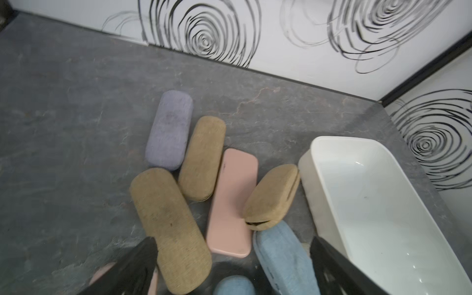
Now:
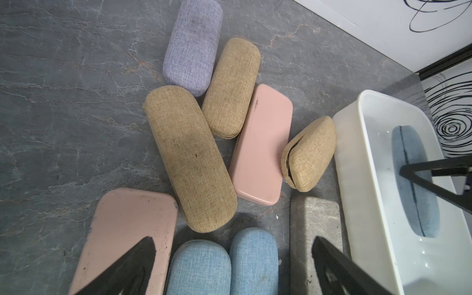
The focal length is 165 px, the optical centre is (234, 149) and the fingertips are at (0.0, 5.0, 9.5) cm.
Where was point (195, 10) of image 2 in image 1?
[169, 107]
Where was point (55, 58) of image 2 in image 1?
[65, 163]
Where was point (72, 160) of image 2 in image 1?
[72, 244]
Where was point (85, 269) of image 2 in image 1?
out of view
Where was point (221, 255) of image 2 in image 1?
out of view
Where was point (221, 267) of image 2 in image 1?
out of view
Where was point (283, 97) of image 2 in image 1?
[248, 155]
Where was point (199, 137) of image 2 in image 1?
[174, 207]
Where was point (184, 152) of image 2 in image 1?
[161, 224]
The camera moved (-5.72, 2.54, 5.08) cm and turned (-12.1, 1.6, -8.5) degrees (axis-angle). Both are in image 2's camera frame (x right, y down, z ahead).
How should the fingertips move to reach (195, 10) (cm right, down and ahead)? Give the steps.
Match in image 1: (169, 107)
Lens distortion: small, but non-square pixels can throw off triangulation
Depth by eye ≈ 22.6 cm
Right of the camera ≈ -5.4 cm
Down from the camera ≈ -17.8 cm
Offset = (right, down, depth) - fingertips = (-5.4, -17.8, 22.6) - (0.0, 5.0, 9.5) = (-5.4, -22.8, 13.1) cm
Would closing now pinch that exact spot? no
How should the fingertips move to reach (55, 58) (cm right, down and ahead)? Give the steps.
Match in image 1: (65, 163)
Lens distortion: small, but non-square pixels can throw off triangulation
Depth by eye ≈ 18.2 cm
Right of the camera ≈ -19.7 cm
Down from the camera ≈ -9.4 cm
Offset = (right, down, depth) - fingertips = (-19.7, -9.4, 18.2) - (0.0, 5.0, 9.5) = (-19.7, -14.4, 8.7) cm
Would closing now pinch that exact spot? no
